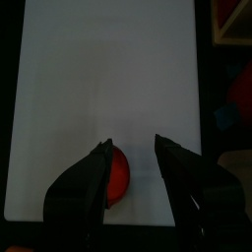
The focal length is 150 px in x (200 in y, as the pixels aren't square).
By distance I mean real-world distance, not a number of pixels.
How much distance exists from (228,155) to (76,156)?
21.9cm

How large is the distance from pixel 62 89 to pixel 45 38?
0.07m

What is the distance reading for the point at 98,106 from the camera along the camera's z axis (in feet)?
0.75

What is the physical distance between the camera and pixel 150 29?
246mm

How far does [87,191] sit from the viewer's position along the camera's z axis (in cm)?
7.5

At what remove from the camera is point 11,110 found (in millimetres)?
229

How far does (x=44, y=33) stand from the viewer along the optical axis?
9.64 inches

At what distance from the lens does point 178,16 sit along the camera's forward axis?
9.83 inches

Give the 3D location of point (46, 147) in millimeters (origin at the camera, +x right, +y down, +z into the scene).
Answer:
(-113, 23, 221)

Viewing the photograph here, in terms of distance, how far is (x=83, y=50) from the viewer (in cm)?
24.1

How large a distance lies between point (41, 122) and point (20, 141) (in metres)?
0.04

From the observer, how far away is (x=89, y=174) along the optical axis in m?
0.09

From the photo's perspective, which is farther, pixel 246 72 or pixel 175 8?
pixel 175 8

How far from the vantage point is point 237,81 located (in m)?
0.21

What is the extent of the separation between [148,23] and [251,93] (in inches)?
6.42

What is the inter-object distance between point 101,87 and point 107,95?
13mm

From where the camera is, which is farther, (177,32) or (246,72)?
(177,32)

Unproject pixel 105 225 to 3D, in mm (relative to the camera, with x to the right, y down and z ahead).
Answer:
(-26, 101, 208)

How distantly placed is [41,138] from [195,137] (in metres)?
0.22

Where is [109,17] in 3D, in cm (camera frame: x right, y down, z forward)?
(-2.5, -13.3, 24.9)
